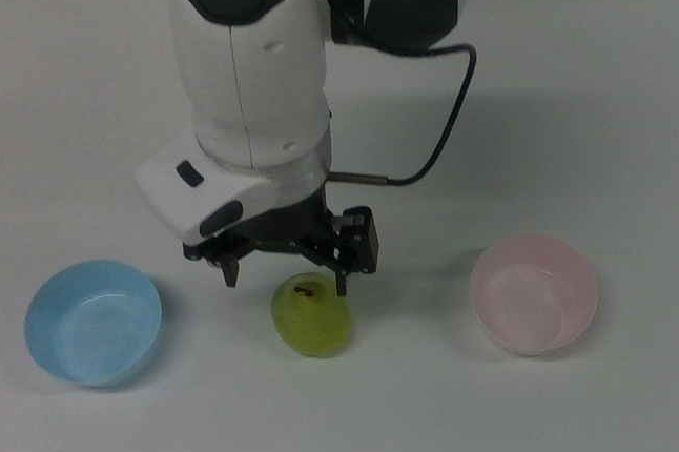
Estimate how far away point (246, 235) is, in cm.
67.6
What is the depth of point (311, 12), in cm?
52.2
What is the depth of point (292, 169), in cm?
60.3
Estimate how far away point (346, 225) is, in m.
0.711
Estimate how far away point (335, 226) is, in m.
0.712
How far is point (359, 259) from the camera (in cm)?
73.6
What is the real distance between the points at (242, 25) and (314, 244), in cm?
25.3
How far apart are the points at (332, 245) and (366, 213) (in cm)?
4.6
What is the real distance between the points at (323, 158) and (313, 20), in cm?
11.7
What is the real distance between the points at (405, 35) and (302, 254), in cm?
20.7
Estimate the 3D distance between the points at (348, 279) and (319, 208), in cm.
11.1
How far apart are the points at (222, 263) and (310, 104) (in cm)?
23.1
